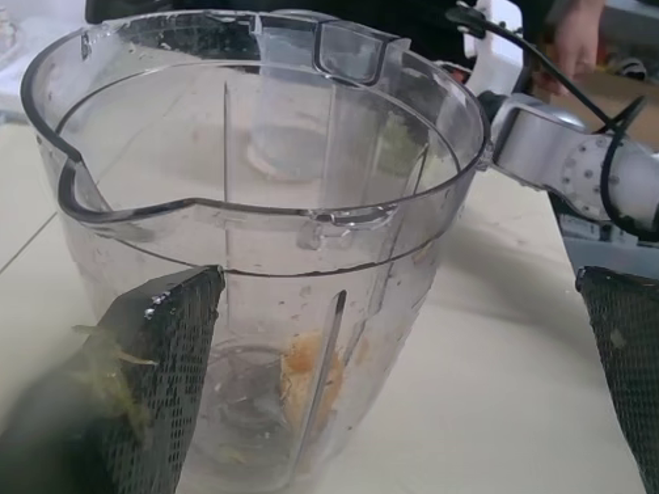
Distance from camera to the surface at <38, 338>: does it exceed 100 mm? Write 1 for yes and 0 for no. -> 1
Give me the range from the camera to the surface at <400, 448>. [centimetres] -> 26.0 cm
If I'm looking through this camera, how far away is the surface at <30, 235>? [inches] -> 13.3 in
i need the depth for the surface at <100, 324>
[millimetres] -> 70 mm
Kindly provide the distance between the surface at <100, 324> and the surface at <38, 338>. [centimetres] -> 24.8 cm
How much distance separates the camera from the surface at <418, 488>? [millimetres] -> 246 mm
